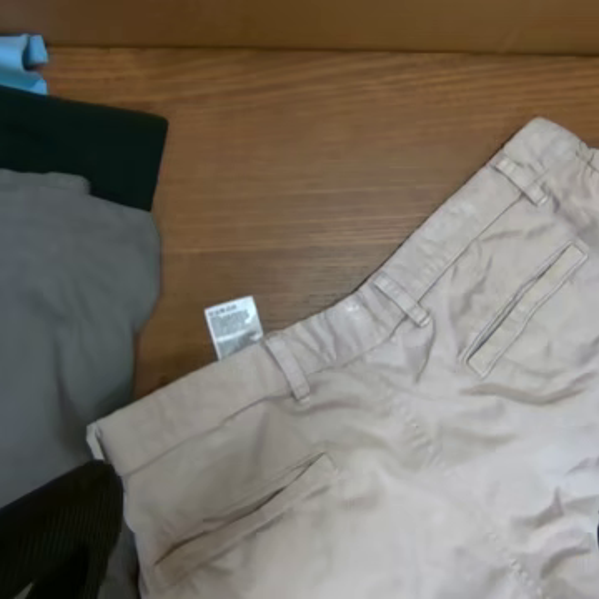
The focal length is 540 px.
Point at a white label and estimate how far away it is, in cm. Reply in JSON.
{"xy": [235, 325], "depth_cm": 40.5}
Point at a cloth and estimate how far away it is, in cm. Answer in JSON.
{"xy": [375, 460], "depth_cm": 40.6}
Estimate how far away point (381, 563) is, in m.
0.397
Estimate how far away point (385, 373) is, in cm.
41.6
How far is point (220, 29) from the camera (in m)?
0.406
